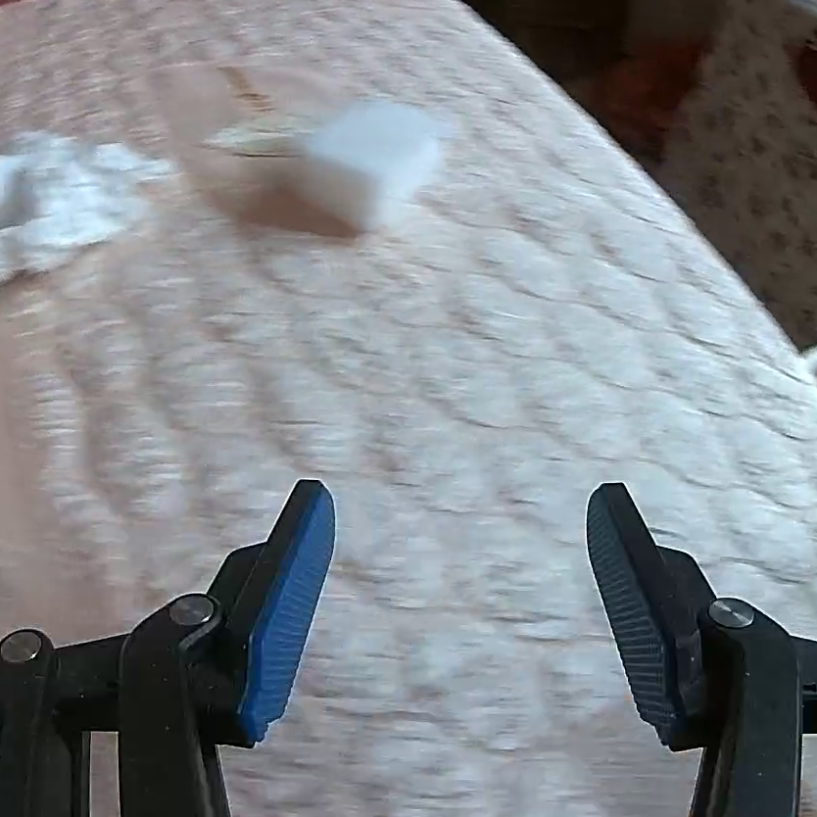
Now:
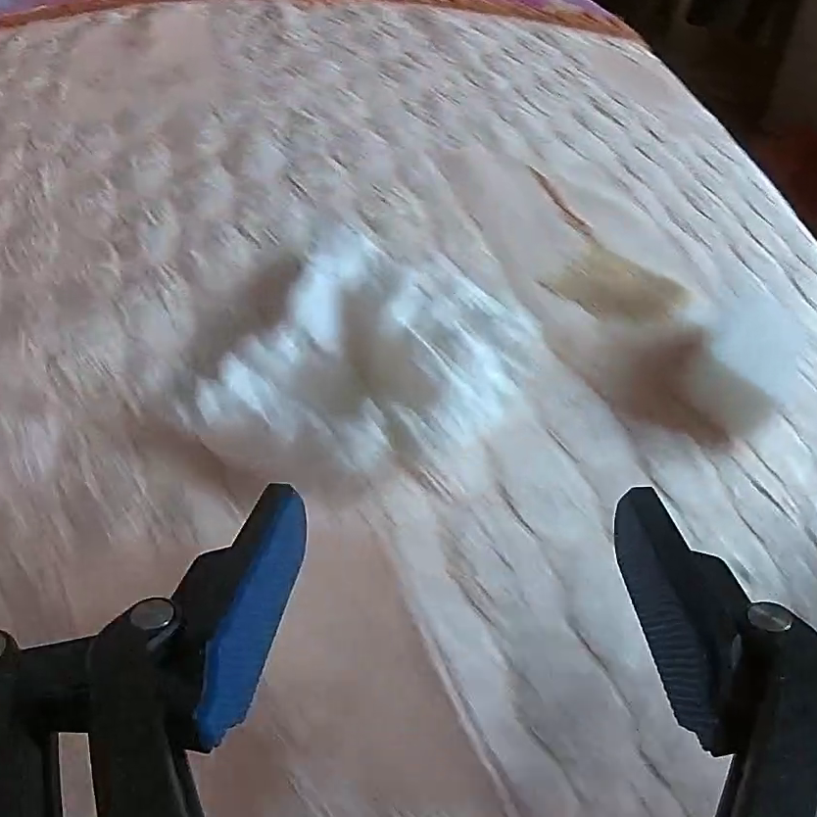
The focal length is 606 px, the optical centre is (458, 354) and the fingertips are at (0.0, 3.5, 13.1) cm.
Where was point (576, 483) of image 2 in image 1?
[179, 279]
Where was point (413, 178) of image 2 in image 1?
[122, 93]
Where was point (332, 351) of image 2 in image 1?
[0, 208]
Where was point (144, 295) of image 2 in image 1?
out of view
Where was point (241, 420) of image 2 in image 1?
out of view
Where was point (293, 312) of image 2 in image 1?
out of view
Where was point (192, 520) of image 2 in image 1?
out of view
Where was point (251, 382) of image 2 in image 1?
out of view
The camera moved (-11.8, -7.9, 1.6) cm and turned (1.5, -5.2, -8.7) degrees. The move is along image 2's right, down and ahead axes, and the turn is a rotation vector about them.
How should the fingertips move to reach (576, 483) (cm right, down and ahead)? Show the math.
In image 1: (179, 279)
Lens distortion: too large to triangulate
Depth ≈ 19.7 cm
Right of the camera ≈ 4.0 cm
Down from the camera ≈ 4.3 cm
Offset = (right, down, depth) − fingertips = (4.0, 4.3, 19.7) − (0.0, 3.5, 13.1) = (4.0, 0.8, 6.6) cm
Would the fingertips close on that exact spot? no
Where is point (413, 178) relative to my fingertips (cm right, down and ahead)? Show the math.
In image 1: (122, 93)
Lens distortion: too large to triangulate
Depth ≈ 27.9 cm
Right of the camera ≈ -2.1 cm
Down from the camera ≈ -8.4 cm
Offset = (right, down, depth) − fingertips = (-2.1, -8.4, 27.9) − (0.0, 3.5, 13.1) = (-2.1, -11.9, 14.8) cm
Would the fingertips close on that exact spot? no
